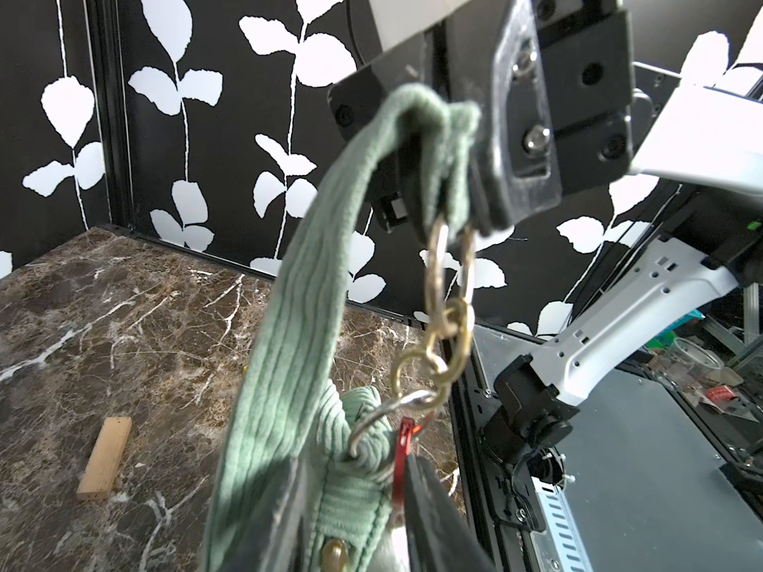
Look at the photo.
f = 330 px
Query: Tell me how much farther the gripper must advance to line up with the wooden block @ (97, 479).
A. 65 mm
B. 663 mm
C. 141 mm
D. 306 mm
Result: C
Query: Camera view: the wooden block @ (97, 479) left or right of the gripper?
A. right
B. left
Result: B
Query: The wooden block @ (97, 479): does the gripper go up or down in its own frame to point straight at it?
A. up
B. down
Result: B
